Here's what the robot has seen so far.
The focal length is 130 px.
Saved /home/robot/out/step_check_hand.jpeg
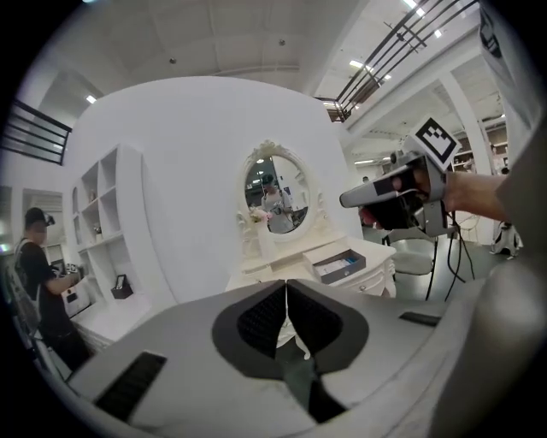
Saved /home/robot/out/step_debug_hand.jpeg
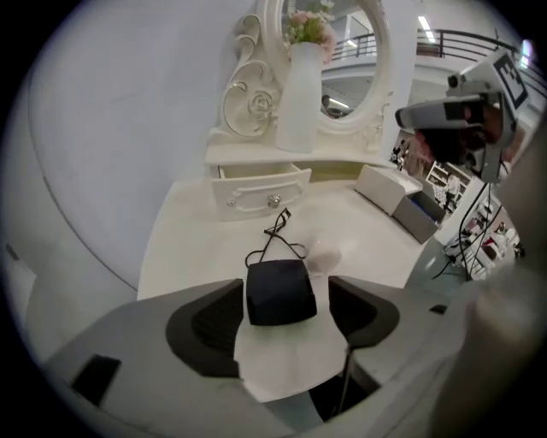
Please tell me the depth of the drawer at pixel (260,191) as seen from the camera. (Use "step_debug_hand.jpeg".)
19 cm
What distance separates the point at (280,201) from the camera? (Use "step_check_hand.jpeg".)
91 cm
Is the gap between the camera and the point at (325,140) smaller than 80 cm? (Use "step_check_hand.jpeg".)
no
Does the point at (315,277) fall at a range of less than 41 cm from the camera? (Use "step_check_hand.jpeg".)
no
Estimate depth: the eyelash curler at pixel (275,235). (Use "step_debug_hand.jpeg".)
19 cm
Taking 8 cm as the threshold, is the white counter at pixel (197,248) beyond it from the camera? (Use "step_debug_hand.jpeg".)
yes
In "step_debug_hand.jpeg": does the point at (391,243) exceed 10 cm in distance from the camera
yes
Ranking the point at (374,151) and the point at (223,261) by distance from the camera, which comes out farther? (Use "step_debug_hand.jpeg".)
the point at (374,151)
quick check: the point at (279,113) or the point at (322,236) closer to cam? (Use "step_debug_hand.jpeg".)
the point at (322,236)
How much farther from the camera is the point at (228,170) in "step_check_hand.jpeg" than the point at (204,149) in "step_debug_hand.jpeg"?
54 cm
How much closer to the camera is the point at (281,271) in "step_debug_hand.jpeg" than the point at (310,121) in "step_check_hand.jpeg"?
82 cm
